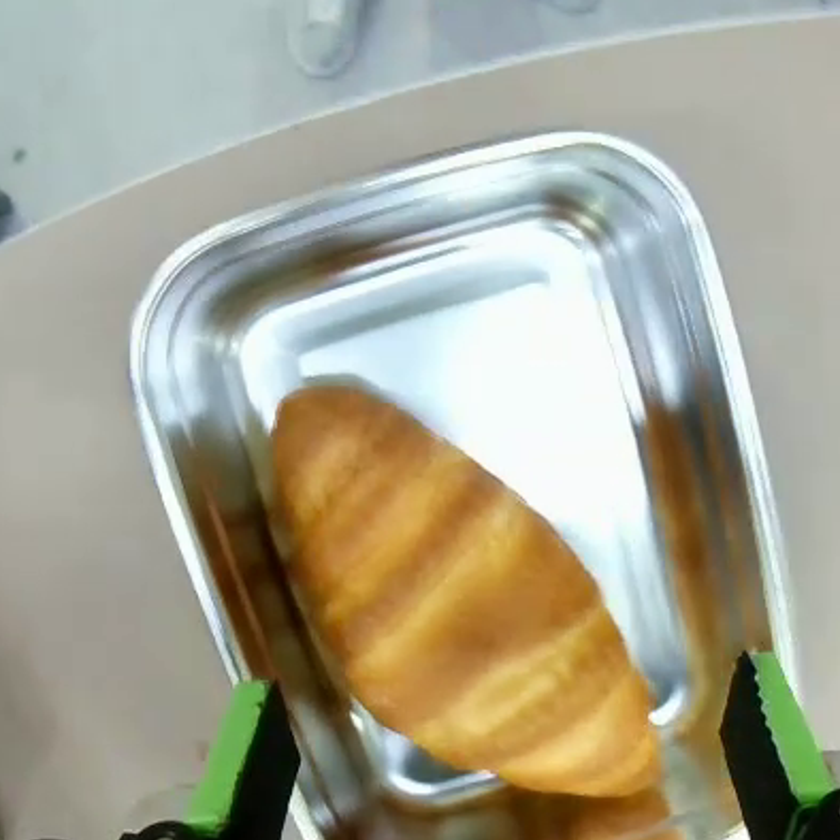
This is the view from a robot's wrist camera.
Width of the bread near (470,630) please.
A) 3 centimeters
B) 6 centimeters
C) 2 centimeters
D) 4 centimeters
B)
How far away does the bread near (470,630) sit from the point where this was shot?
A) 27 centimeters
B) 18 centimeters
B)
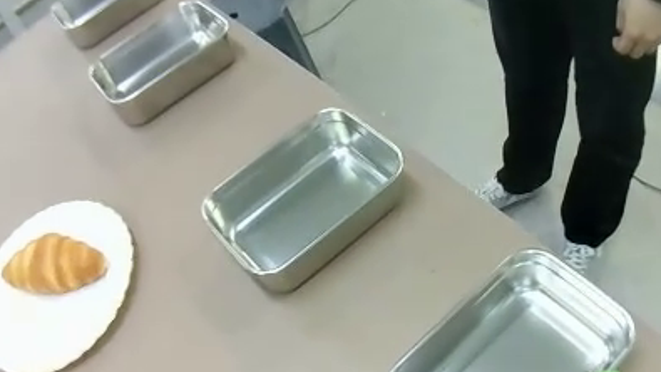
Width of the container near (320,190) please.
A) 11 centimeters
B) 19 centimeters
B)
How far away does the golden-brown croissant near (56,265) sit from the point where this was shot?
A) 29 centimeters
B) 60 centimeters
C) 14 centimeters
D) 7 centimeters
B)
